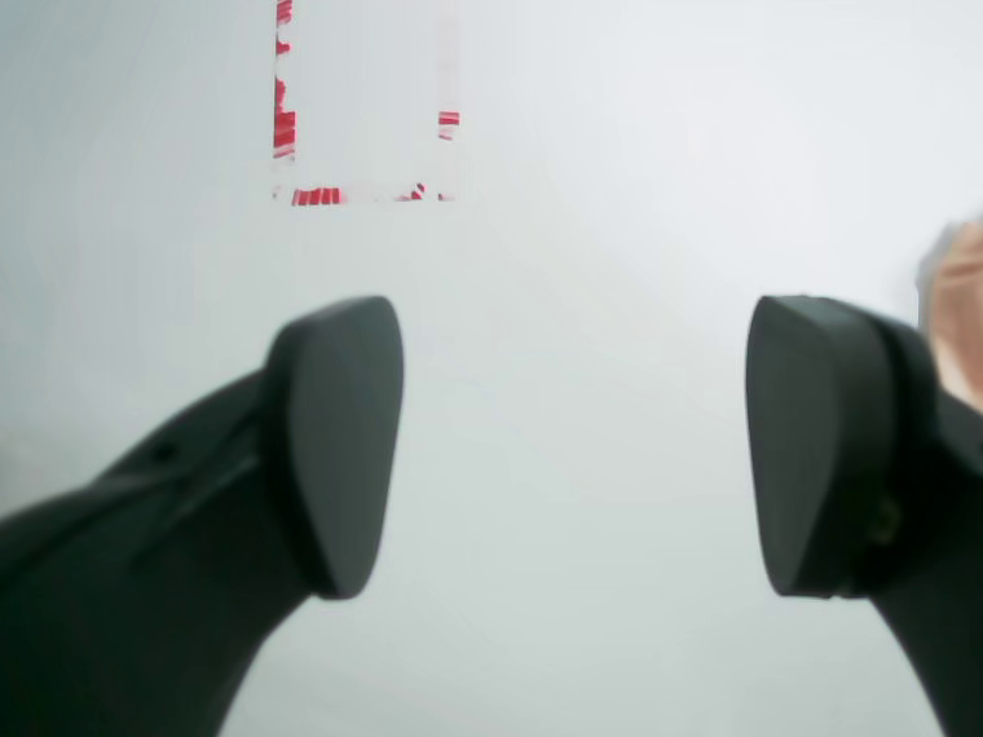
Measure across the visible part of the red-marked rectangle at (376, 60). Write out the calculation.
True size ≈ 8.7 cm
Edge pixels: (274, 60), (459, 60)
Size in the image = 459 − 274 = 185 px
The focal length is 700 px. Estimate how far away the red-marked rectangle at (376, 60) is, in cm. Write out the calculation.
Depth = focal length × true size / size in the image = 700 × 8.7 / 185 = 32.9 cm
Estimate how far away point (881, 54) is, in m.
0.314
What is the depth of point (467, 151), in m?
0.310
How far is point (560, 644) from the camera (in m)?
0.263
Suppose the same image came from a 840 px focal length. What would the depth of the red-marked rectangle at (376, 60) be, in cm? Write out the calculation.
Depth = focal length × true size / size in the image = 840 × 8.7 / 185 = 39.5 cm
